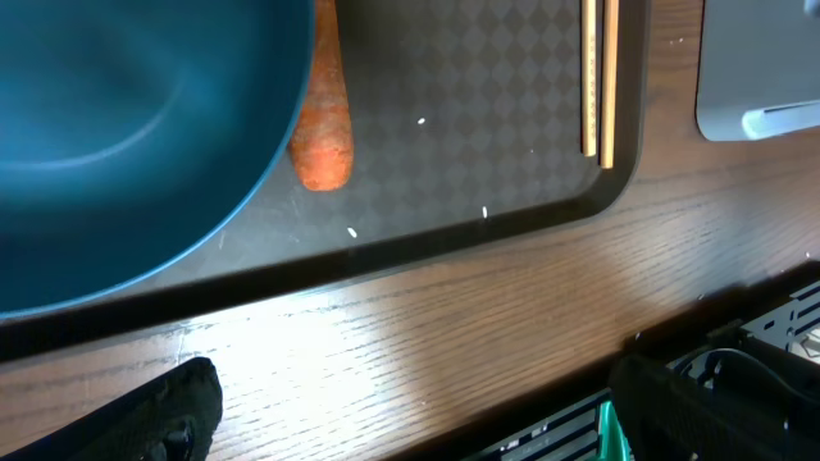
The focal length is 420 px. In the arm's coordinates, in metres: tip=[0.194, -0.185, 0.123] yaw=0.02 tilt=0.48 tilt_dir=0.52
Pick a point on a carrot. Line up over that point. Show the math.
Carrot: at (323, 135)
Where the gripper would land: (303, 243)
Error right in the image ≈ 0.005 m
Error up in the image ≈ 0.054 m
Image right, in the arm's axes = (cos(yaw), sin(yaw)) = (cos(0.02), sin(0.02)) = (1.000, 0.020)
Image up, in the arm's axes = (-sin(yaw), cos(yaw)) = (-0.020, 1.000)
Move = error right × image right + error up × image up = 0.005 × (1.000, 0.020) + 0.054 × (-0.020, 1.000) = (0.004, 0.054) m
Goal = tip + move = (0.194, -0.185) + (0.004, 0.054) = (0.198, -0.131) m
Distance to move = √(0.004² + 0.054²) = 0.054 m
Lined up to begin with (within 0.02 m)? 0.054 ≥ 0.02, so no
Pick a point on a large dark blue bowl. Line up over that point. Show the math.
Large dark blue bowl: at (151, 85)
Where the gripper would land: (303, 243)
Error right in the image ≈ -0.059 m
Error up in the image ≈ 0.073 m
Image right, in the arm's axes = (cos(yaw), sin(yaw)) = (cos(0.02), sin(0.02)) = (1.000, 0.020)
Image up, in the arm's axes = (-sin(yaw), cos(yaw)) = (-0.020, 1.000)
Move = error right × image right + error up × image up = -0.059 × (1.000, 0.020) + 0.073 × (-0.020, 1.000) = (-0.060, 0.072) m
Goal = tip + move = (0.194, -0.185) + (-0.060, 0.072) = (0.134, -0.113) m
Distance to move = √((-0.060)² + 0.072²) = 0.094 m
Lined up to begin with (within 0.02 m)? 0.094 ≥ 0.02, so no
